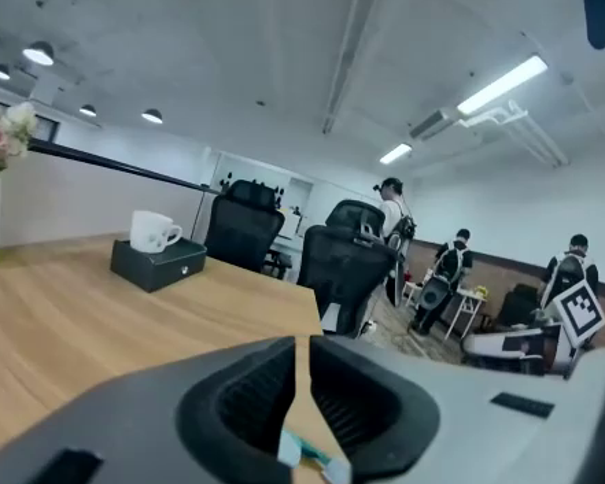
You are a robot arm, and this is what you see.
Using depth, how far is the surface at x=154, y=126 from the surface at x=343, y=281 (m)? Number only.
Answer:
6.11
how far away is the surface at x=343, y=281 from the camera in this shot
Measure in m. Number only.
Answer:
1.06
For the log: distance between the surface at x=354, y=163 and the surface at x=242, y=121 (m)? Number only.
Answer:
3.00
Would you say the surface at x=469, y=89 or the surface at x=242, y=121 is farther from the camera?
Answer:
surface at x=242, y=121
Compute the norm of the vector from the surface at x=125, y=220 to the surface at x=469, y=89. Measure in m. Number only.
Answer:
3.68
